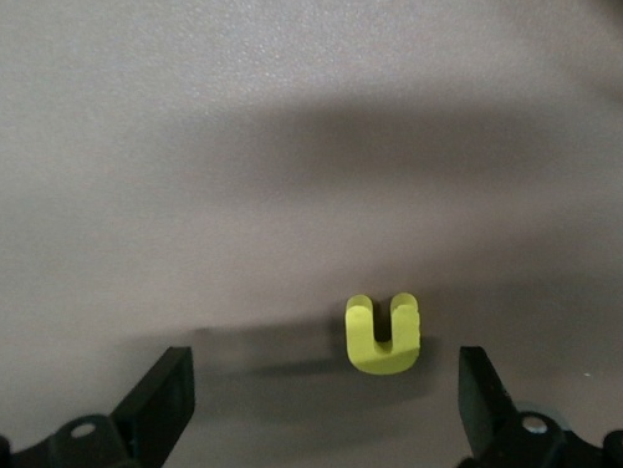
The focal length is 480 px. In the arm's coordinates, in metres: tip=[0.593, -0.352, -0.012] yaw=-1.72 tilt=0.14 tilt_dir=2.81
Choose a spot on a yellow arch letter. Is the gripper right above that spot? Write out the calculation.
Yellow arch letter: at (382, 359)
Spot straight below the gripper: (326, 359)
Offset right in the image ≈ 0.019 m
Offset up in the image ≈ 0.006 m
Image right, in the arm's axes = (cos(yaw), sin(yaw)) = (cos(-1.72), sin(-1.72)) = (-0.149, -0.989)
Image up, in the arm's axes = (-sin(yaw), cos(yaw)) = (0.989, -0.149)
Move = offset right × image right + offset up × image up = 0.019 × (-0.149, -0.989) + 0.006 × (0.989, -0.149) = (0.003, -0.020) m
New position = tip + move = (0.593, -0.352) + (0.003, -0.020) = (0.596, -0.372) m
Distance to move = √(0.003² + (-0.020)²) = 0.02022 m
Lined up (within 0.02 m)? 0.02022 ≥ 0.02, so no
